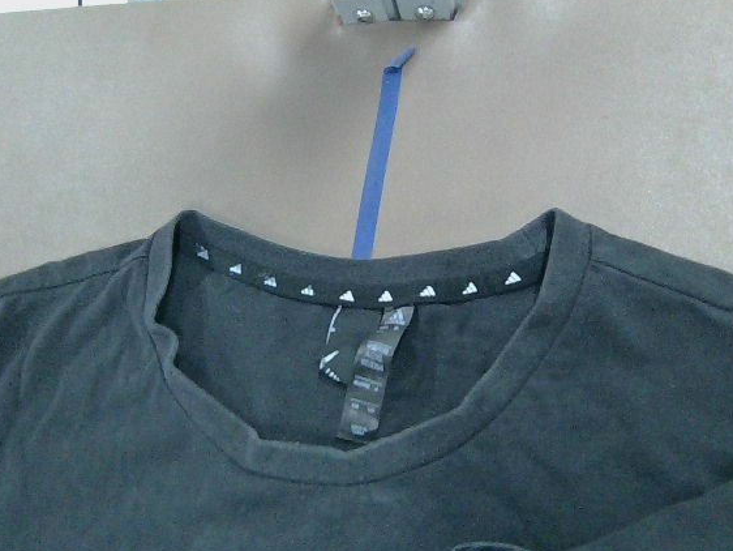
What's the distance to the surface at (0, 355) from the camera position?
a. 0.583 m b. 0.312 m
b. 0.312 m
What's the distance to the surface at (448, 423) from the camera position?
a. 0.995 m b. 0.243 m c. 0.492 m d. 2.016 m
b. 0.243 m
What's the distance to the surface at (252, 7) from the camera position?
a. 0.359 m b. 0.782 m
a. 0.359 m
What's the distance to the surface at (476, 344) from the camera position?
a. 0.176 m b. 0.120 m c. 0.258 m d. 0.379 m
c. 0.258 m
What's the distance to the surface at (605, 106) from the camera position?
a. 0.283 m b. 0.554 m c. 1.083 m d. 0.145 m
a. 0.283 m
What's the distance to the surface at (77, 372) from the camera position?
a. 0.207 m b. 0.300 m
b. 0.300 m
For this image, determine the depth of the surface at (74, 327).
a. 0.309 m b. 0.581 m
a. 0.309 m
